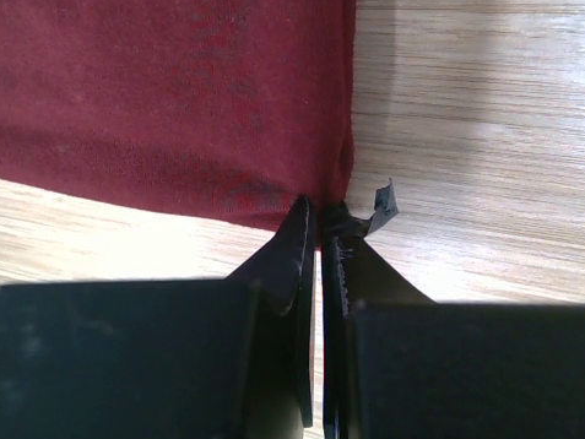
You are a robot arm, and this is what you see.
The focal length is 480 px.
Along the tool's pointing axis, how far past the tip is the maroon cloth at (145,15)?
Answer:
1.4 inches
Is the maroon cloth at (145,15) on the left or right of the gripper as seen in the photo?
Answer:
left
